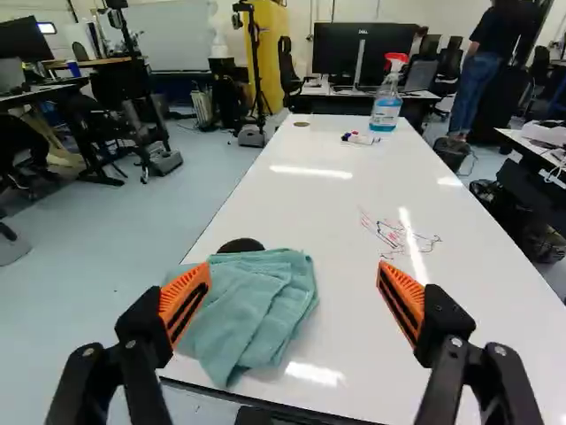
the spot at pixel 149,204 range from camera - 1.85 metres
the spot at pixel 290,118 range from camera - 1.09 metres
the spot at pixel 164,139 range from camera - 2.19 metres
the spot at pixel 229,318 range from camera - 0.25 metres
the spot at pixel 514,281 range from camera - 0.33 metres
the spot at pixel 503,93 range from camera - 2.41 metres
